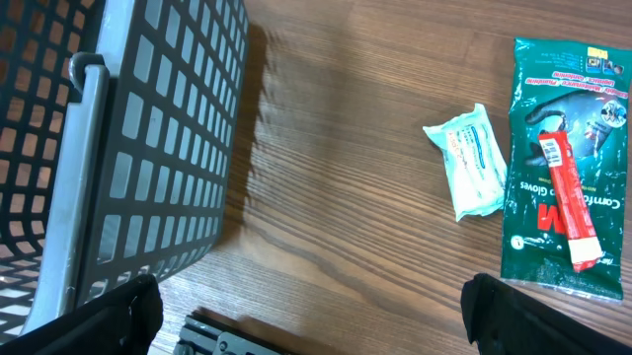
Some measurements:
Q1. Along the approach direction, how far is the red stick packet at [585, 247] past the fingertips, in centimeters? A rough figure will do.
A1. Around 21 cm forward.

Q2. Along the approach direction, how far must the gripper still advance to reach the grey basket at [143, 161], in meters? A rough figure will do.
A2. 0.12 m more.

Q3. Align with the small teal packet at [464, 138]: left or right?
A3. That's right.

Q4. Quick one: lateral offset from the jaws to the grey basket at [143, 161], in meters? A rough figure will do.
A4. Estimate: 0.11 m to the left.

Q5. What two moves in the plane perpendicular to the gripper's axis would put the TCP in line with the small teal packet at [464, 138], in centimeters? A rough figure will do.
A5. Move 17 cm to the right and 5 cm down.

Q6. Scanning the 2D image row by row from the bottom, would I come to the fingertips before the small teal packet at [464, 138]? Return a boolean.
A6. True.

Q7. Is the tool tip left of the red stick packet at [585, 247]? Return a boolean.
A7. True

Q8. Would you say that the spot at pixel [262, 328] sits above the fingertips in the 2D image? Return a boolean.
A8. False.

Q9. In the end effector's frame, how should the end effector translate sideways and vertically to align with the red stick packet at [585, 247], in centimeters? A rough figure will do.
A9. The sideways and vertical offset from the gripper's axis to the red stick packet at [585, 247] is 29 cm to the right and 15 cm down.

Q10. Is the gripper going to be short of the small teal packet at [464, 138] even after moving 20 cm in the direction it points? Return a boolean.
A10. True

